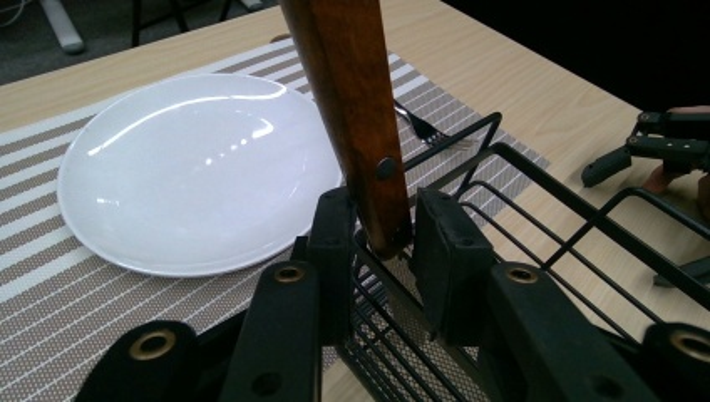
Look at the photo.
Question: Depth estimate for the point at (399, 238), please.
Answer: 99 mm.

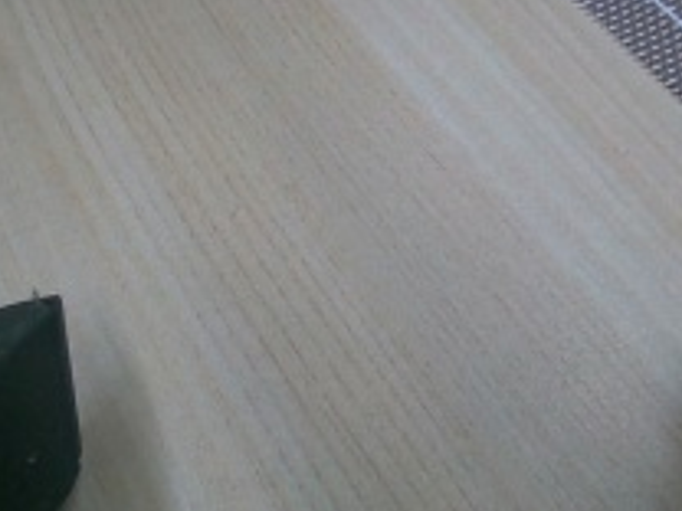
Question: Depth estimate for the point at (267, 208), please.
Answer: 116 mm.

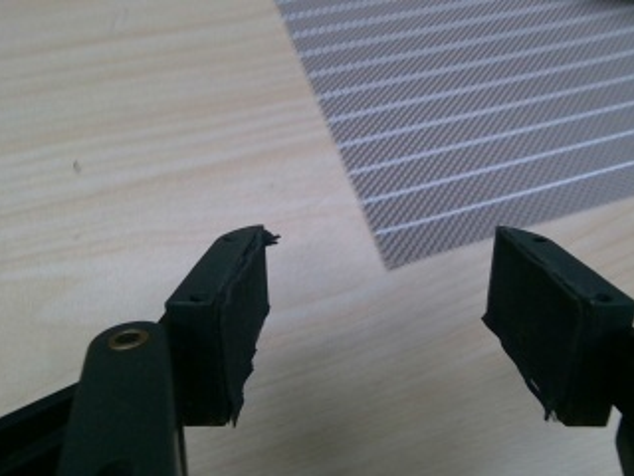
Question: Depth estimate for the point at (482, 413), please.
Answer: 113 mm.

